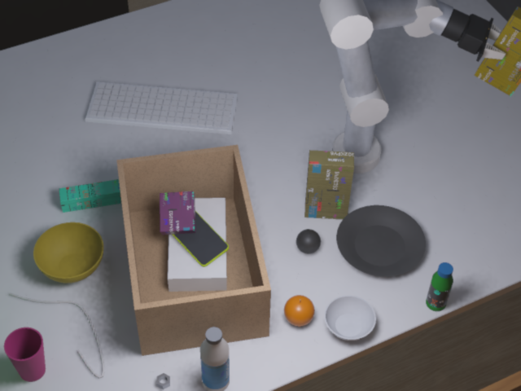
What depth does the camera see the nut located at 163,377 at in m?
1.87 m.
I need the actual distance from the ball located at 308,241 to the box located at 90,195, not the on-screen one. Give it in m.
0.50 m.
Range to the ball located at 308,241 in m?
2.04 m.
